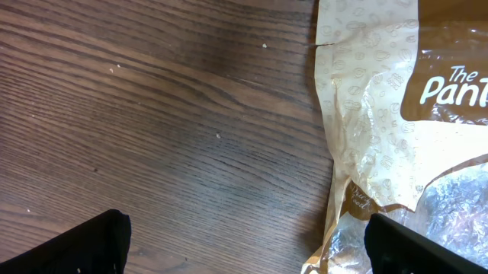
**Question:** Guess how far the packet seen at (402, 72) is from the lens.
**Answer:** The packet seen at (402, 72) sits about 11.3 cm away.

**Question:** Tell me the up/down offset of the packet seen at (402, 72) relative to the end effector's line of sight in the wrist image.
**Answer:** 4.9 cm up in the wrist view.

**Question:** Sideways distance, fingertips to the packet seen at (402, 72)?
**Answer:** 7.3 cm to the right, approximately.

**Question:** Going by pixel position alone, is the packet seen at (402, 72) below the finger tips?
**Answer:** No.

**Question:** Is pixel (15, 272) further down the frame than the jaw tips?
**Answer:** Yes.

